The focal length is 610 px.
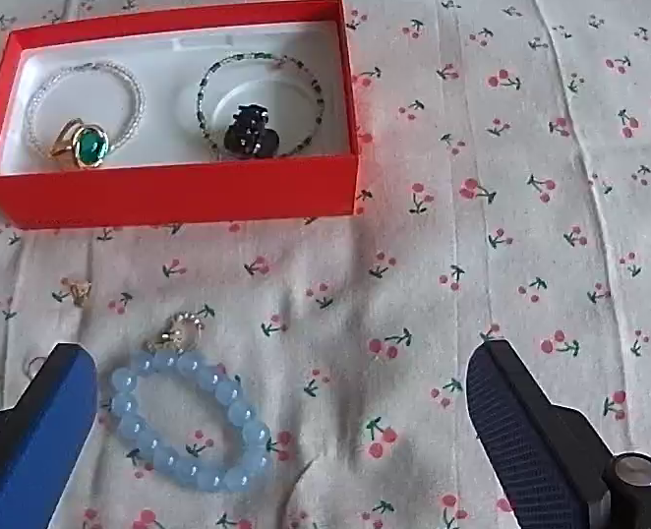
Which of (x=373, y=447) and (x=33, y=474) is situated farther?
(x=373, y=447)

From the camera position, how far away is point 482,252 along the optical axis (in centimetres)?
28.3

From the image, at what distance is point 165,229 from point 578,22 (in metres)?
0.278

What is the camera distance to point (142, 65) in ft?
0.943

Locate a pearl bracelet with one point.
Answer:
(83, 89)

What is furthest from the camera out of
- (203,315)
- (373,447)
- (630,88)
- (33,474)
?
(630,88)

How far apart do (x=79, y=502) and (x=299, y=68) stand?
229 mm

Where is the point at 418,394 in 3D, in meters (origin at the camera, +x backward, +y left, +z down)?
(-0.259, -0.041, 0.057)

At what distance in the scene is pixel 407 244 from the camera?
282mm

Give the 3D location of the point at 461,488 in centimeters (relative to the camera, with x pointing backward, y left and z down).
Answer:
(-24.1, -5.8, 9.6)

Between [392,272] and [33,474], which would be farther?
[392,272]

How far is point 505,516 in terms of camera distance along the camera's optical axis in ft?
0.763

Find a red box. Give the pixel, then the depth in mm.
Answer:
(173, 194), 265 mm

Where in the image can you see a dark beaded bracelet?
(262, 89)

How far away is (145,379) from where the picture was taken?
0.876 ft

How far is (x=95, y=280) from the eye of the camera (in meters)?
0.284

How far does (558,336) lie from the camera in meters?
0.266

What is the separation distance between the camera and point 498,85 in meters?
0.320

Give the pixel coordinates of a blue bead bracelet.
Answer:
(192, 420)

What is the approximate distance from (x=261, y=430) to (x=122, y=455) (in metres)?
0.064

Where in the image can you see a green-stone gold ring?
[83, 146]

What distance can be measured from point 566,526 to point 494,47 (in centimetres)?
30.0
